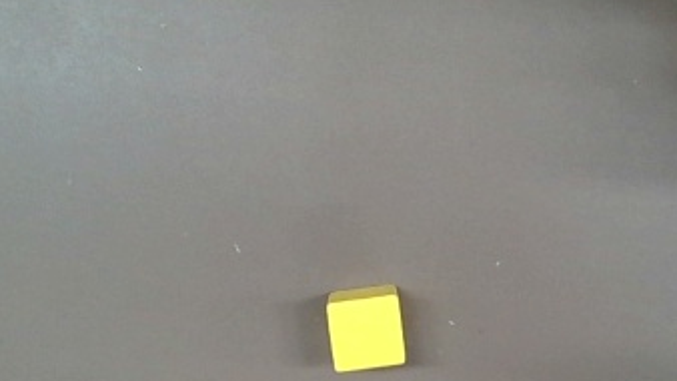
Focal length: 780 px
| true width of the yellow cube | 5 cm |
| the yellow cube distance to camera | 53 cm |
